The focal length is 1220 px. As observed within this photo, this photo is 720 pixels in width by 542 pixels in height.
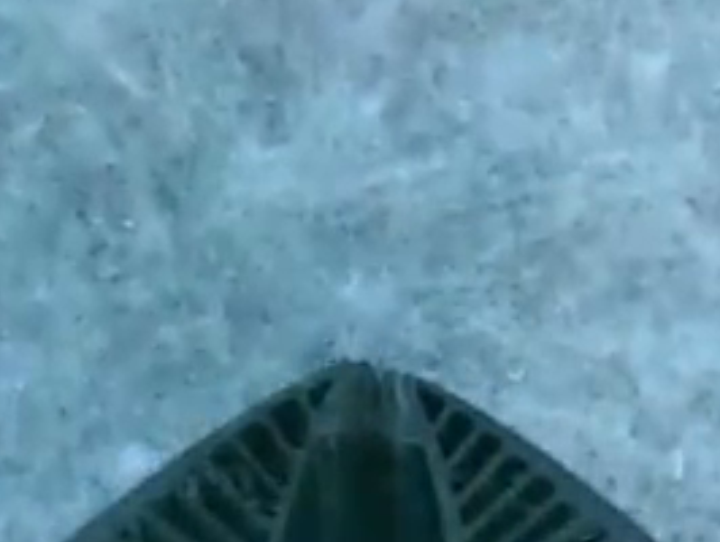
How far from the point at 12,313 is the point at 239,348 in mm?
26

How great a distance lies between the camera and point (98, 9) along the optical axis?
5.49 inches

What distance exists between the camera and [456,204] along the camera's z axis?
131 millimetres

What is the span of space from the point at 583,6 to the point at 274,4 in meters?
0.034

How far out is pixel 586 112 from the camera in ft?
0.425

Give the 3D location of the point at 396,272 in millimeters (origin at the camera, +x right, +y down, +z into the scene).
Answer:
(4, 0, 132)

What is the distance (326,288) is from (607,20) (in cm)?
4.2

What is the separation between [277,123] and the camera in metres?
0.135

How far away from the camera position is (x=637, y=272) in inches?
5.03

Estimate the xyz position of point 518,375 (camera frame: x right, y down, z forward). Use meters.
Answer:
(0.017, 0.011, 0.129)

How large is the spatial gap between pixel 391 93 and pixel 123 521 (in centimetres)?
5.5

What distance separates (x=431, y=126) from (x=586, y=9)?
2.1 centimetres

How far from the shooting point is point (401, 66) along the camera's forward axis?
13.3 centimetres

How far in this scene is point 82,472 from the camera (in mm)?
136

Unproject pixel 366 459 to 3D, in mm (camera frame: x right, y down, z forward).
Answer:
(1, 18, 118)

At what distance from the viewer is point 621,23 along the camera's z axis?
129 mm

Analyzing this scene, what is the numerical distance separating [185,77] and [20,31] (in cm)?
2.0

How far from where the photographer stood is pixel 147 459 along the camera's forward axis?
0.135 m
